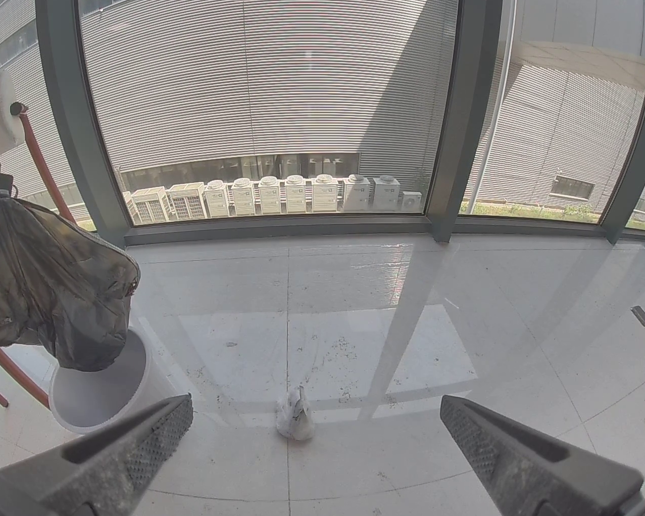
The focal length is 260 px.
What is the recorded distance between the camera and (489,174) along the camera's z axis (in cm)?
106.4

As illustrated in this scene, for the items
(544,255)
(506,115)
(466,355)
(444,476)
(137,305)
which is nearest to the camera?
(444,476)

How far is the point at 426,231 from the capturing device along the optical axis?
1131mm

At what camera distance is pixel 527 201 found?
1157mm

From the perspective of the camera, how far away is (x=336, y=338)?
701mm

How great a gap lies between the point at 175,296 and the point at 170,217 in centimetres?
45.6

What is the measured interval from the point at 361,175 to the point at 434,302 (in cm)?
58.1

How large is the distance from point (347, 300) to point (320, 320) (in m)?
0.116

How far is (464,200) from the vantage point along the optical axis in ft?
3.720

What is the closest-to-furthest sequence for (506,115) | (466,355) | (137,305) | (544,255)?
(466,355) → (137,305) → (506,115) → (544,255)

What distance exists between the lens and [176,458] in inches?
16.99

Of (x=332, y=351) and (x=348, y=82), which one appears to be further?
(x=348, y=82)

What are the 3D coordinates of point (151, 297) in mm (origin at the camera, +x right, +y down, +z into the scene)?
(-599, 133, 805)

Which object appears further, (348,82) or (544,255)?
(544,255)

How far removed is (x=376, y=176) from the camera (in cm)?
105.9

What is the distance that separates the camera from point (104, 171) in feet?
2.840

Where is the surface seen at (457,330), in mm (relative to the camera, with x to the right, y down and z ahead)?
(407, 213, 714)

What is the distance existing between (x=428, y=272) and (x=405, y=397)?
1.628ft

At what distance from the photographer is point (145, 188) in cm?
98.5

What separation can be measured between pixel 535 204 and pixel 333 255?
3.825 ft

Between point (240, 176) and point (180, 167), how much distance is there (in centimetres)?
25.7

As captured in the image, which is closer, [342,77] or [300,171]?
[342,77]

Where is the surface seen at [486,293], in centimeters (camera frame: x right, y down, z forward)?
(58.6, 12.0, 83.4)
